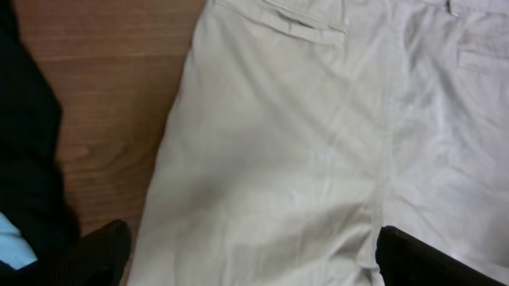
### The black garment at (34, 209) is where the cloth at (336, 135) has to end up. Which way does it move, left or right?
left

### Starting from the black garment at (34, 209), which way in the image do you go to reach the cloth at (336, 135): up or down?
up

